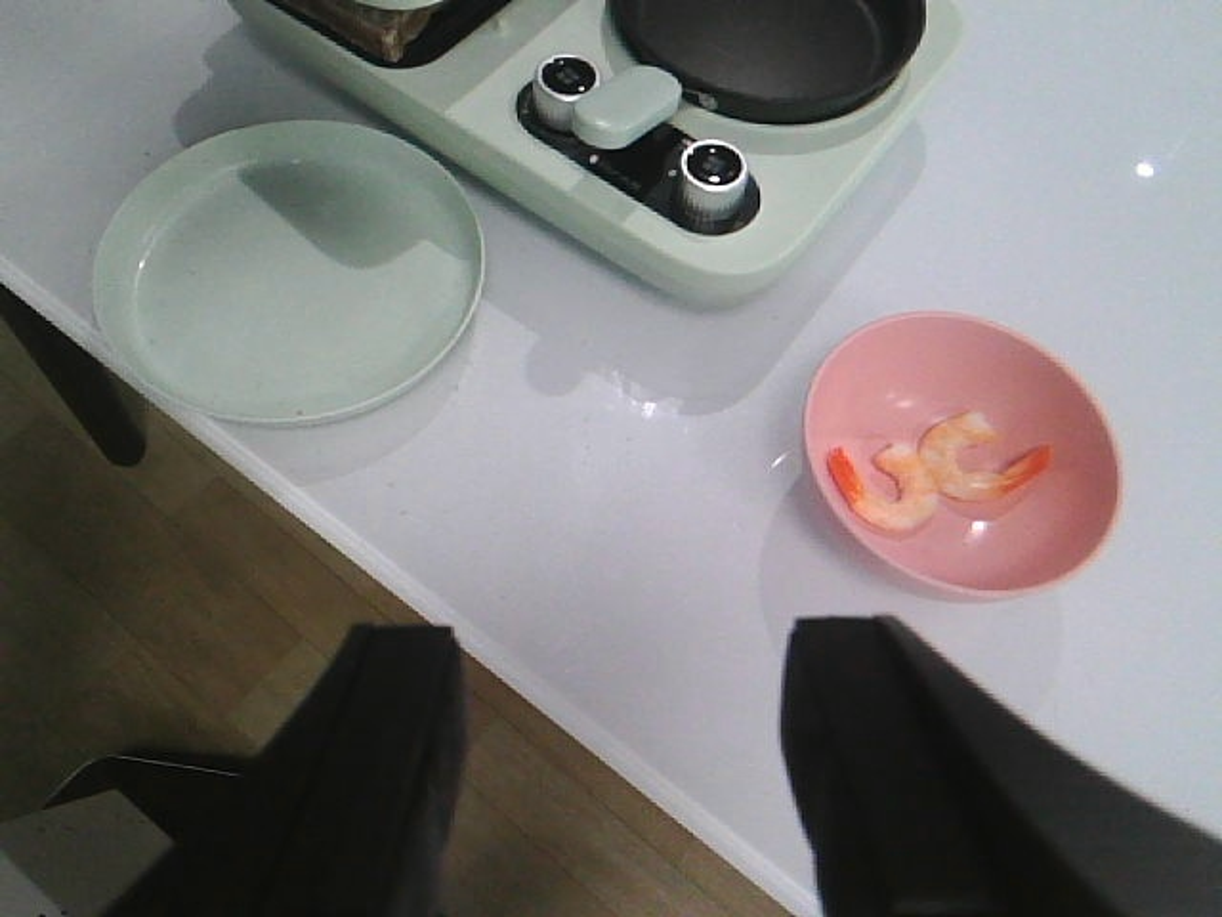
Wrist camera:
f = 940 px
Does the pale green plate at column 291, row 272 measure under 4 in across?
nope

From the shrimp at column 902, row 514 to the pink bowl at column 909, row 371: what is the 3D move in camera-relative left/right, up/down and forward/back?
0.3 in to the right, then 2.6 in up, then 0.4 in forward

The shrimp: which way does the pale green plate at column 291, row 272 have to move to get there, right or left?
right

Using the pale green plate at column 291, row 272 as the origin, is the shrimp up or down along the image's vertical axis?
down

